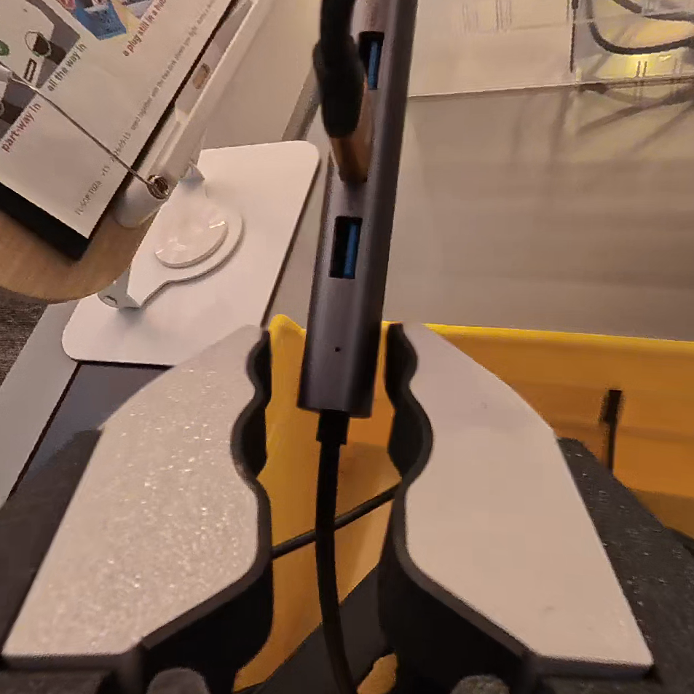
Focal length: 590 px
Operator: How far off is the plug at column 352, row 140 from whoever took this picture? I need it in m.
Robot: 0.111
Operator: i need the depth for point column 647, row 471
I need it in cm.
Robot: 26.5
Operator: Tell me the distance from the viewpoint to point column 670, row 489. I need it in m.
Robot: 0.271
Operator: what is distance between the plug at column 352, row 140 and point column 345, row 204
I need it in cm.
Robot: 1.6
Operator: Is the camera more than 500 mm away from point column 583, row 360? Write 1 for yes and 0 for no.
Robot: 0
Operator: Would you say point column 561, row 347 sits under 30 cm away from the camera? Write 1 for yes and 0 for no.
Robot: 1
